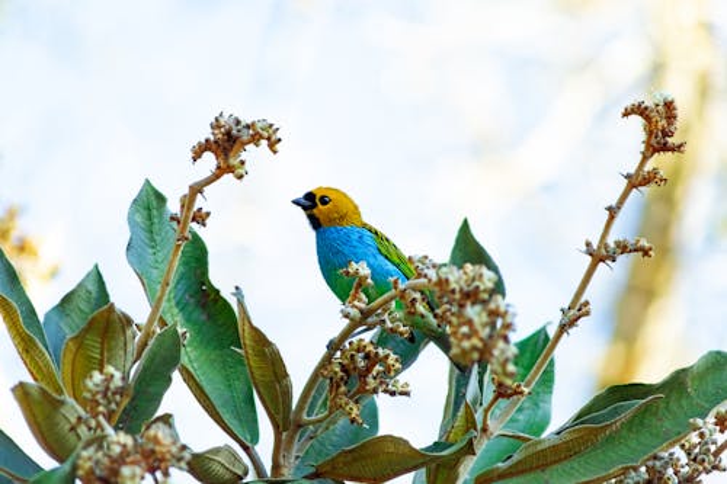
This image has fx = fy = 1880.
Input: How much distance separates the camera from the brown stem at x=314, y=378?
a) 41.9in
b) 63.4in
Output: a
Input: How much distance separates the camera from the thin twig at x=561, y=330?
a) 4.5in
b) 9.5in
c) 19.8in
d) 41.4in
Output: d
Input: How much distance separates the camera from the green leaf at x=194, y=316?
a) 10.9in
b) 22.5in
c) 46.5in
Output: c
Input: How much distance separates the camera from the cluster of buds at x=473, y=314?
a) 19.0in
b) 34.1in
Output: b
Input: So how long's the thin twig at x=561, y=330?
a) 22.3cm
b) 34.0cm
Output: a
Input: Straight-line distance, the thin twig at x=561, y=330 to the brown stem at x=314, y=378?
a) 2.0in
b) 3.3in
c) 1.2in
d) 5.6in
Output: d
